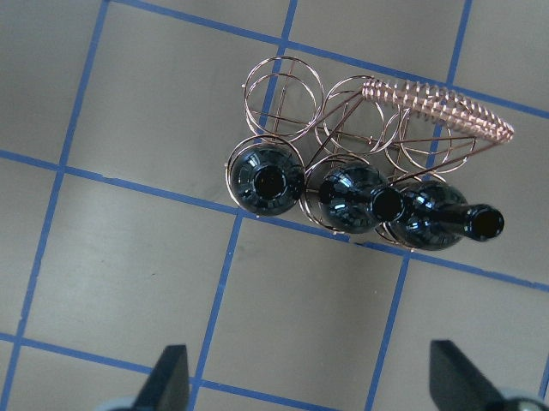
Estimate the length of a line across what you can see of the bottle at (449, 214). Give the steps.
True span ≈ 6.0 cm
Edge pixels: (435, 249), (459, 192)
Span in the image = √((459 - 435)² + (249 - 192)²) = 62 px
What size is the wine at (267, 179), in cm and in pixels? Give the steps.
True span ≈ 7.0 cm
Edge pixels: (231, 179), (304, 179)
Span in the image = 304 - 231 = 73 px
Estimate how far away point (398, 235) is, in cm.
39.8
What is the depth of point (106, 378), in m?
0.533
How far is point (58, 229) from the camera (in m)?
0.527
